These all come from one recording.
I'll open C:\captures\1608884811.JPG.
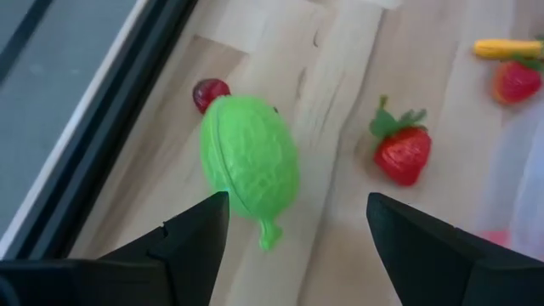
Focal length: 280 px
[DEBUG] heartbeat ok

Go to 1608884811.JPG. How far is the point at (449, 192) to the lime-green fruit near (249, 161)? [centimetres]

approx 13.1 centimeters

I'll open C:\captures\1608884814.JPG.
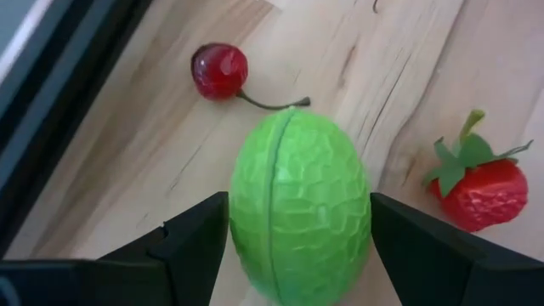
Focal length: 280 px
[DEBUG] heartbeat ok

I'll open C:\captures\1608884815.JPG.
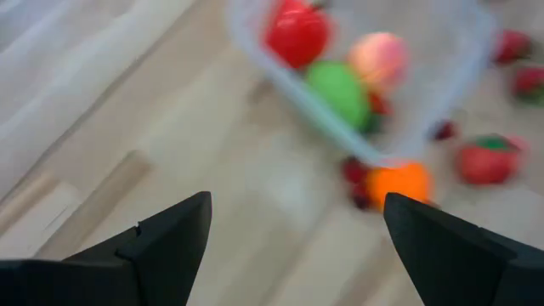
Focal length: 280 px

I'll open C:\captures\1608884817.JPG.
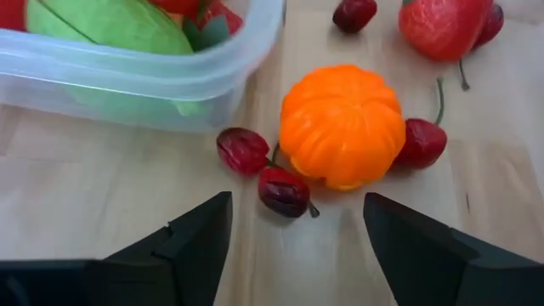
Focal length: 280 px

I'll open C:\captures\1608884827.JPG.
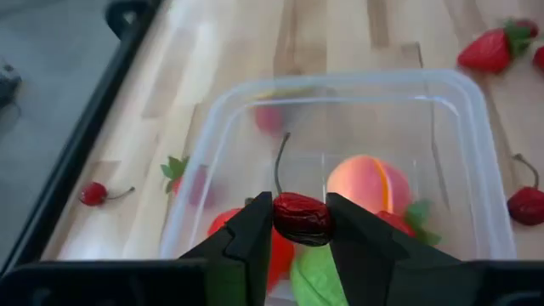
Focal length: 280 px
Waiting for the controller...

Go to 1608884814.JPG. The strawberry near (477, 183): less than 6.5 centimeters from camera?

Nope

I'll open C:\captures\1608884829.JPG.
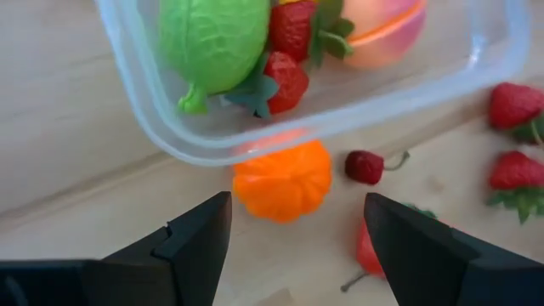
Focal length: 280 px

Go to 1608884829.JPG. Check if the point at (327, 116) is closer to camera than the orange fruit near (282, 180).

Nope

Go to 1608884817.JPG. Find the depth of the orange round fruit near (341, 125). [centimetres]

Roughly 10.1 centimeters.

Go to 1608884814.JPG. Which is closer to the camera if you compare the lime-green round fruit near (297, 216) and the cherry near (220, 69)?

The lime-green round fruit is in front.

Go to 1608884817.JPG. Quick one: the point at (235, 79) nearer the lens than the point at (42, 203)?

Yep

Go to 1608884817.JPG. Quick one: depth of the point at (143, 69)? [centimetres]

6.8 centimeters.

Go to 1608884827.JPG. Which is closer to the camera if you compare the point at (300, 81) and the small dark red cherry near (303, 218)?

The small dark red cherry near (303, 218).

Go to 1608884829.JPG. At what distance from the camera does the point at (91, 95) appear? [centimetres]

I'd estimate 14.3 centimeters.

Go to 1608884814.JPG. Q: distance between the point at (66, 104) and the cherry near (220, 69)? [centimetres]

Close to 6.9 centimeters.

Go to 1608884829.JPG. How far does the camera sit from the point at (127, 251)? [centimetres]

It's 6.1 centimeters away.

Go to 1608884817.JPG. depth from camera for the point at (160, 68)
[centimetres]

About 6.8 centimeters from the camera.

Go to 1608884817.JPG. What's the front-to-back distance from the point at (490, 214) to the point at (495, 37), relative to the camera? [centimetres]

Roughly 4.5 centimeters.

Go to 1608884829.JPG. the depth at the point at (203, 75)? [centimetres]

Its depth is about 12.0 centimeters.

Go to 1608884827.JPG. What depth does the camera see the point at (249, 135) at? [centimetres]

26.8 centimeters from the camera.

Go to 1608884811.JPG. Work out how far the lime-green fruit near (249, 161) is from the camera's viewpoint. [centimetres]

Looks like 13.7 centimeters.

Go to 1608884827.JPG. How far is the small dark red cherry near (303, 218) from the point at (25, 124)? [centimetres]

Just about 259.8 centimeters.

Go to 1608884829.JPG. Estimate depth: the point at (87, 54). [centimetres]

The depth is 14.2 centimeters.

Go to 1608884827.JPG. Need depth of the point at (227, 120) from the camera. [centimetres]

Roughly 20.7 centimeters from the viewpoint.

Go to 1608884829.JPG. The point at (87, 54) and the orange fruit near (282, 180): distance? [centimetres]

Best guess: 12.1 centimeters.

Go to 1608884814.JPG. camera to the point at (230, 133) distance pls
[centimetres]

Maybe 13.5 centimeters.

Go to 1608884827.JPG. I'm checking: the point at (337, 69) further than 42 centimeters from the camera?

Nope

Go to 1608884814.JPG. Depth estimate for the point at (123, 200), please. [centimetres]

That's 13.1 centimeters.

